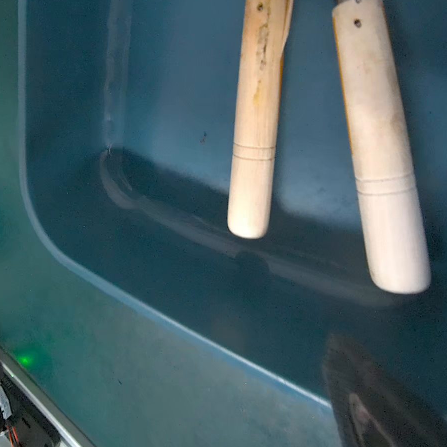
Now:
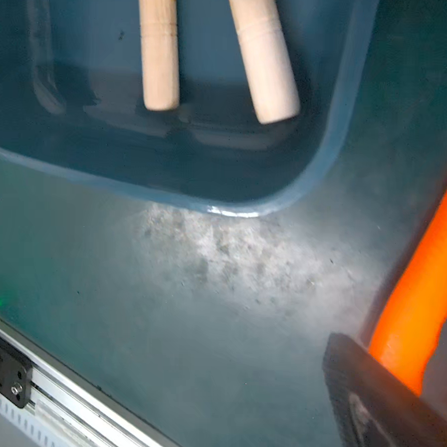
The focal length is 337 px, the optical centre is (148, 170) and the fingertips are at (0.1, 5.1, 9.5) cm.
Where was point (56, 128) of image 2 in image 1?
[118, 230]
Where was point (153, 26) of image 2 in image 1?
[251, 149]
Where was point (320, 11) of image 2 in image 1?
out of view
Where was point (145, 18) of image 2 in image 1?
[243, 139]
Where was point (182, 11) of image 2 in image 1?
[285, 131]
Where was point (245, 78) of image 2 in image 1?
[361, 230]
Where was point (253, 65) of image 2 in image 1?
[375, 223]
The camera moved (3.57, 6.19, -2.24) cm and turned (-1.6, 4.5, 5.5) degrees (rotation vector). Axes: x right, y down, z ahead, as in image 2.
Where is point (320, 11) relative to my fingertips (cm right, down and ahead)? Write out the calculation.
Match in image 1: out of view, so can't triangulate
Depth ≈ 18.5 cm
Right of the camera ≈ 9.4 cm
Down from the camera ≈ -8.1 cm
Offset = (right, down, depth) − fingertips = (9.4, -8.1, 18.5) − (0.1, 5.1, 9.5) = (9.3, -13.2, 9.0) cm
Is that point where the fingertips would close? no
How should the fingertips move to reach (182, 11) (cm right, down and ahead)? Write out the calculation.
Match in image 1: (285, 131)
Lens distortion: small, but non-square pixels can throw off triangulation
Depth ≈ 21.8 cm
Right of the camera ≈ 2.2 cm
Down from the camera ≈ -9.6 cm
Offset = (right, down, depth) − fingertips = (2.2, -9.6, 21.8) − (0.1, 5.1, 9.5) = (2.1, -14.7, 12.3) cm
Is that point where the fingertips would close? no
